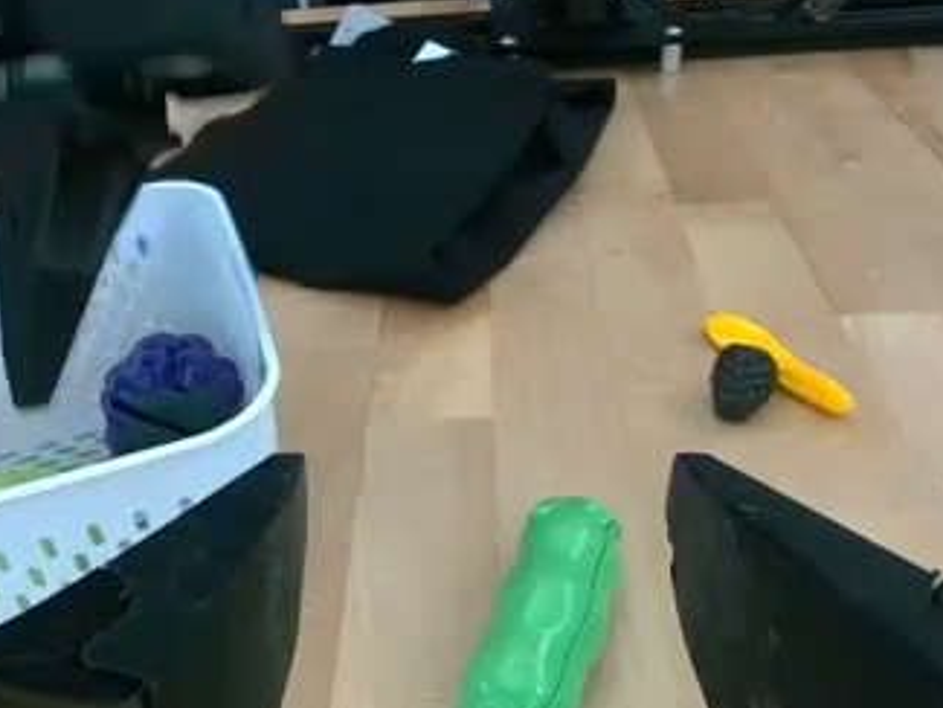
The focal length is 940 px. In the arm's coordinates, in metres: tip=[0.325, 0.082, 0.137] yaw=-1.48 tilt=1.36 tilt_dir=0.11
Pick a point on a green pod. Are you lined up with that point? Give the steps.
Green pod: pixel (544, 642)
Where the gripper would land if it went straight down: below the picture
Gap right in the picture ≈ 0.013 m
Gap up in the picture ≈ 0.072 m
Picture right, in the arm's axes = (cos(yaw), sin(yaw)) = (cos(-1.48), sin(-1.48)) = (0.091, -0.996)
Picture up, in the arm's axes = (-sin(yaw), cos(yaw)) = (0.996, 0.091)
Move = gap right × picture right + gap up × picture up = 0.013 × (0.091, -0.996) + 0.072 × (0.996, 0.091) = (0.073, -0.006) m
Target = tip + move = (0.325, 0.082) + (0.073, -0.006) = (0.398, 0.076) m
Length of the move = √(0.073² + (-0.006)²) = 0.073 m
Lined up (within 0.02 m)? 0.073 ≥ 0.02, so no
